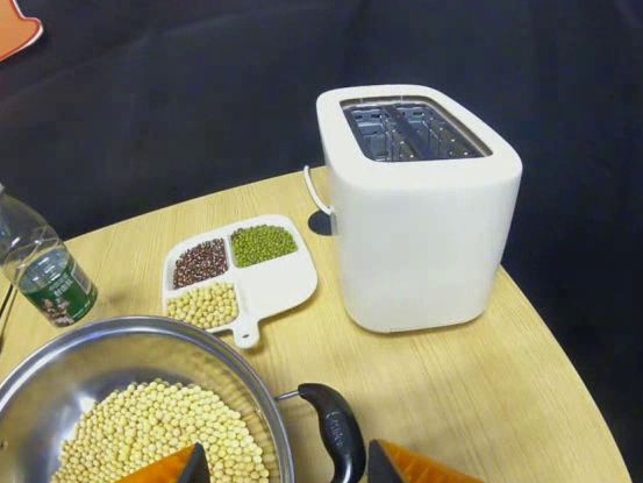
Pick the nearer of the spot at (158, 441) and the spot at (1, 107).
spot at (158, 441)

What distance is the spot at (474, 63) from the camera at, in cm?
50.4

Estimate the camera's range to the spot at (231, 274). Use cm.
35.4

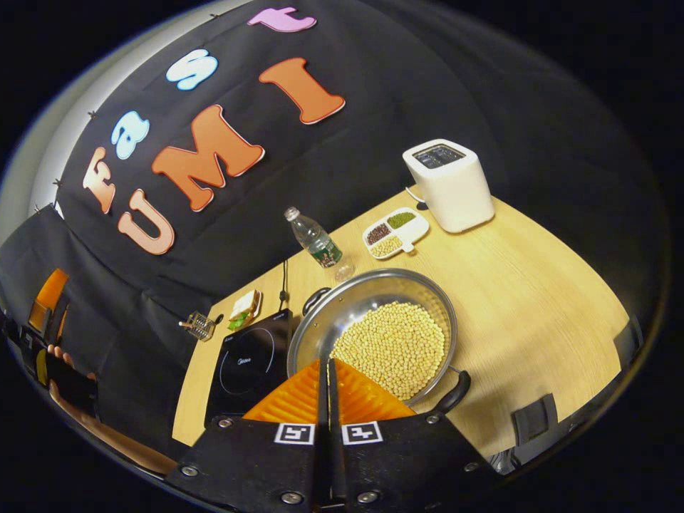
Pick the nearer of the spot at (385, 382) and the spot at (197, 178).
spot at (385, 382)

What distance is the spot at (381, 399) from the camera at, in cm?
8.9

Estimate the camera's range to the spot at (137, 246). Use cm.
65.1

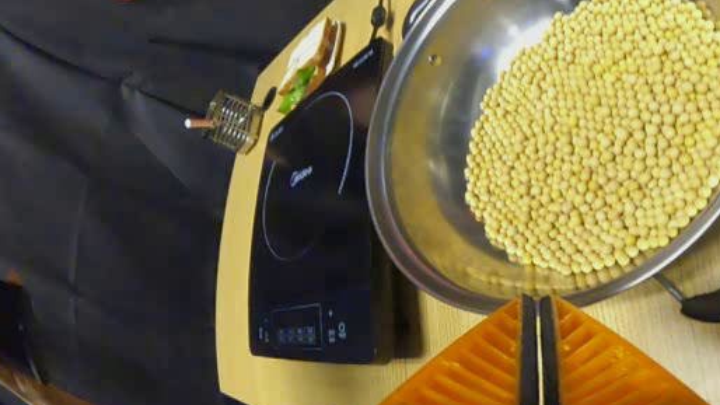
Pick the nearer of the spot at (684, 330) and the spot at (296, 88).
spot at (684, 330)

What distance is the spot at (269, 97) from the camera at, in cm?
83.7

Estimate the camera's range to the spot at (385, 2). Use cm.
55.3

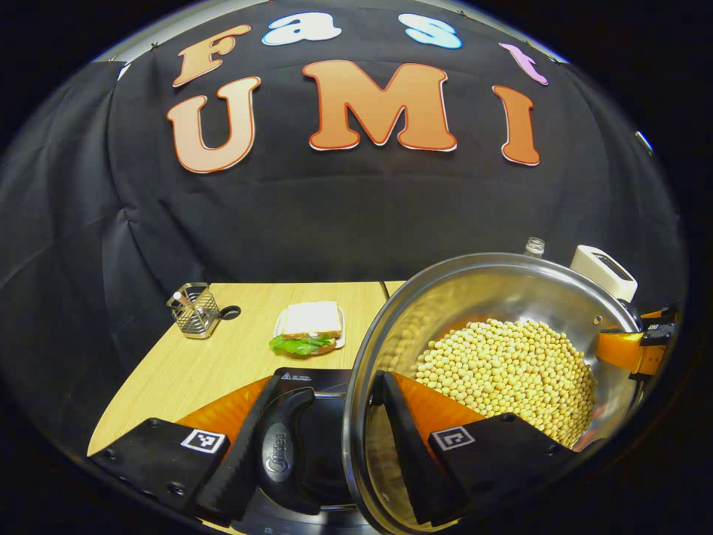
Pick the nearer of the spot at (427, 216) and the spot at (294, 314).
spot at (294, 314)

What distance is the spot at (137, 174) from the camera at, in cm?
41.3

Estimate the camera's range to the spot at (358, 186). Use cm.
49.8

